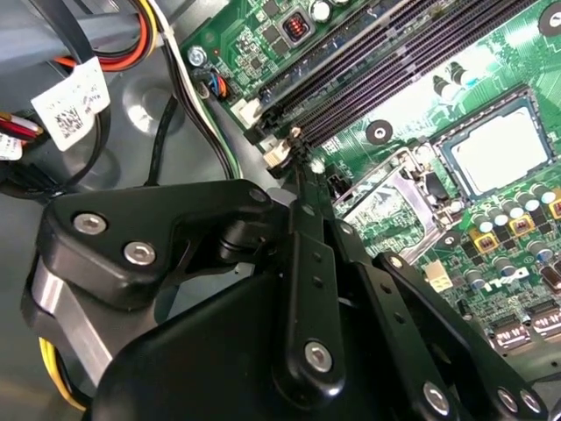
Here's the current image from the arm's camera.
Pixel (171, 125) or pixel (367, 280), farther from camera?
Pixel (171, 125).

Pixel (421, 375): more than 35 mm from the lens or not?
Yes.

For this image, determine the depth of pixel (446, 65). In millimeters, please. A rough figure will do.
141 mm.

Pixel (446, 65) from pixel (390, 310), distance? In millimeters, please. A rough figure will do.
108 mm.

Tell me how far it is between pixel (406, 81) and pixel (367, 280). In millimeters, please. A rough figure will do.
89 mm.

